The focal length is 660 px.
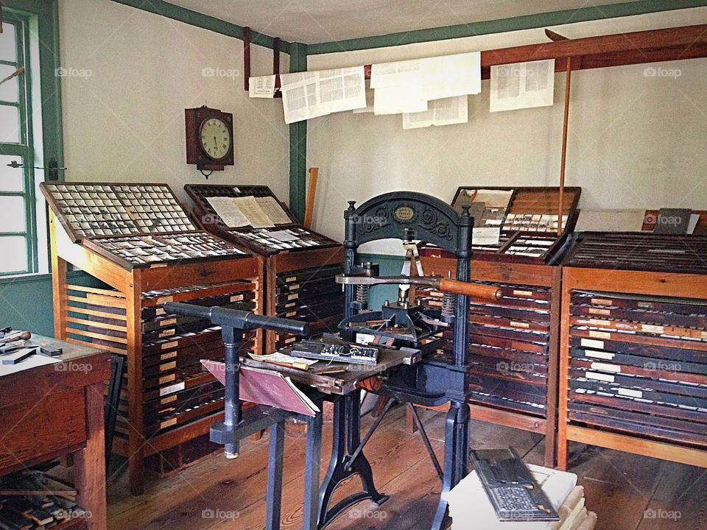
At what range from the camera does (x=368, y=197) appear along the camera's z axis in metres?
5.34

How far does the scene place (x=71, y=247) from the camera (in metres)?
3.53

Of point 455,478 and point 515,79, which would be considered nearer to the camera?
point 455,478

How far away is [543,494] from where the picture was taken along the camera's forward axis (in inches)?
92.4

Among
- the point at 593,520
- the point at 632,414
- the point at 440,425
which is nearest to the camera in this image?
the point at 593,520

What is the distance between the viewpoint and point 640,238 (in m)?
3.80

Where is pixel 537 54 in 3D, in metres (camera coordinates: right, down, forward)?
(1.03, -1.18, 3.70)

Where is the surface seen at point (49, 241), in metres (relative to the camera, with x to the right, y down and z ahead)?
(-1.72, -0.14, 3.73)

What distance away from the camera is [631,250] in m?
3.67

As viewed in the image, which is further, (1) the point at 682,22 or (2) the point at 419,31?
(2) the point at 419,31

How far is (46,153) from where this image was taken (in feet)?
12.2

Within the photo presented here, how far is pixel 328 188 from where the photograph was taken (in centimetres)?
555

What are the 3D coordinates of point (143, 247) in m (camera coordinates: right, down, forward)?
(-1.14, -0.09, 3.58)

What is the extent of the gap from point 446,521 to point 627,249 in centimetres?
181

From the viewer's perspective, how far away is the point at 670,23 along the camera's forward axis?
405 cm

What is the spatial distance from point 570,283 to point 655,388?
0.69m

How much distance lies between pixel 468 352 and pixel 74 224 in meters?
2.19

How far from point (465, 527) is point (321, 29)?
386 cm

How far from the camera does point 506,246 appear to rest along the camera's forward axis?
3.98 metres

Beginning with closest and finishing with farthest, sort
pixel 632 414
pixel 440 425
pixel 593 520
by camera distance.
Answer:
1. pixel 593 520
2. pixel 632 414
3. pixel 440 425

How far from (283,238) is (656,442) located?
8.49 ft

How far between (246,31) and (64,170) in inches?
73.0

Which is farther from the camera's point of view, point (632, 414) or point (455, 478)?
point (632, 414)
